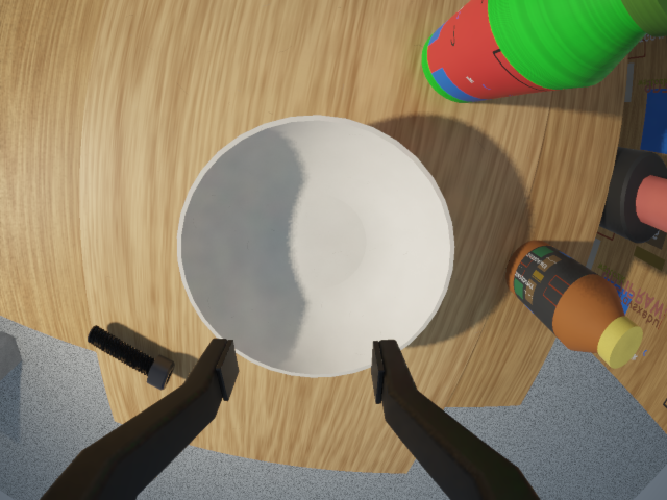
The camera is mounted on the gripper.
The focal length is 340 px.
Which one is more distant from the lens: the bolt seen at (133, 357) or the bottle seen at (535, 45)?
The bolt.
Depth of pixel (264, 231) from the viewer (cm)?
Approx. 24.2 centimeters.
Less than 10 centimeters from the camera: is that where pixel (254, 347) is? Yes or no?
No.
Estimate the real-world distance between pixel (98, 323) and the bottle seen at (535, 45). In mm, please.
Approx. 383 millimeters.
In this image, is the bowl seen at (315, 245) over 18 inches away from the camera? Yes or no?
No.
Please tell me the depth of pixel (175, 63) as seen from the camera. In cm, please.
Approx. 20.2 centimeters.
